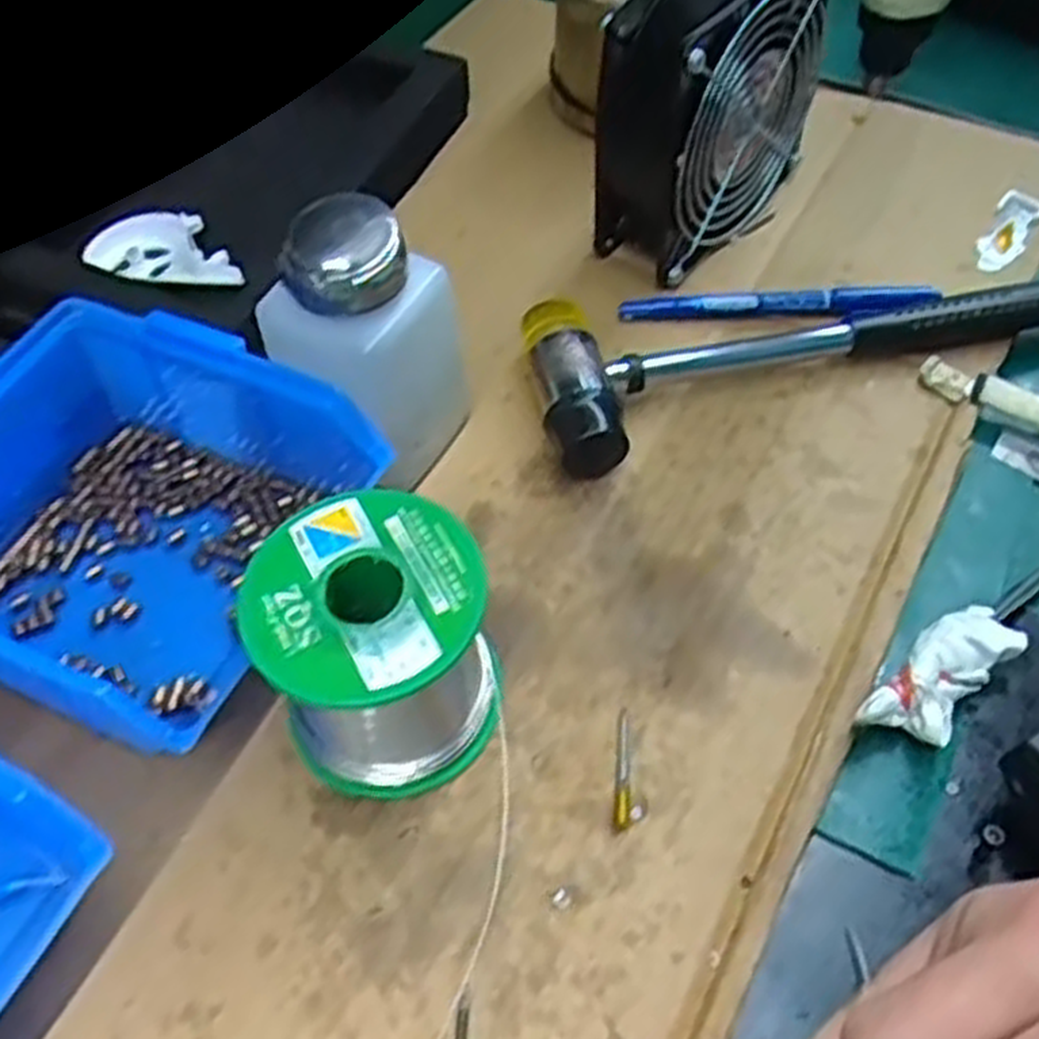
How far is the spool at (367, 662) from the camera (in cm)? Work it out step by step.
Opposite edges: (373, 489), (373, 798)
Physical size ≈ 9.5 cm
Size in the image = 798 − 489 = 309 px
Focal length ≈ 1070 px
Depth = focal length × physical size / size in the image = 1070 × 9.5 / 309 = 32.9 cm
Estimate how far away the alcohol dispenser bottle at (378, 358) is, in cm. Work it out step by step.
Opposite edges: (287, 233), (463, 428)
Physical size ≈ 9.2 cm
Size in the image = √((463 − 287)² + (428 − 233)²) = 263 px
Depth = focal length × physical size / size in the image = 1070 × 9.2 / 263 = 37.4 cm
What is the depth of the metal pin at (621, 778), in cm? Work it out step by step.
Opposite edges: (622, 709), (621, 832)
Physical size ≈ 3.9 cm
Size in the image = √((622 − 621)² + (832 − 709)²) = 123 px
Depth = focal length × physical size / size in the image = 1070 × 3.9 / 123 = 33.9 cm
